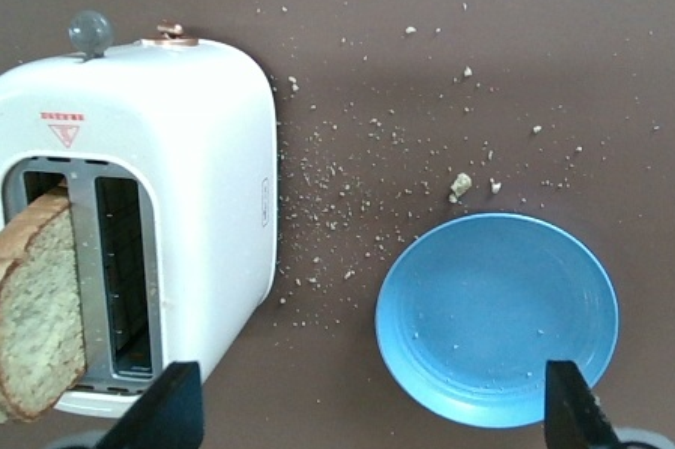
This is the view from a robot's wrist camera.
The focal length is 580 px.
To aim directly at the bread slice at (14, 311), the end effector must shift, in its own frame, down.
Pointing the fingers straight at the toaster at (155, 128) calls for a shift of 126 mm left and 63 mm up.
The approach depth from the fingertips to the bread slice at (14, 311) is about 120 mm.
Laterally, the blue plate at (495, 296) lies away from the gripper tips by 80 mm right.
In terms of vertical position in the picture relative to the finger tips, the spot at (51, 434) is further down.
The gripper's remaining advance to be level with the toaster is 150 mm.
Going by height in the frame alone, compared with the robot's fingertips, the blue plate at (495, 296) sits higher.
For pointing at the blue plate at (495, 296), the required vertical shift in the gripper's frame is down.
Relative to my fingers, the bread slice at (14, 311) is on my left.
